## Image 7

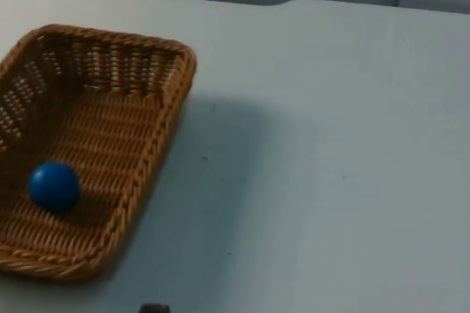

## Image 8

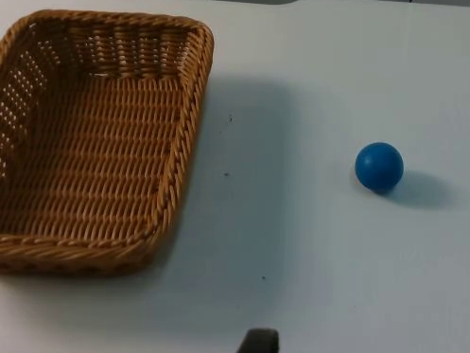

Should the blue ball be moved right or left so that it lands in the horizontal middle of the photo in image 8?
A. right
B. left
B.
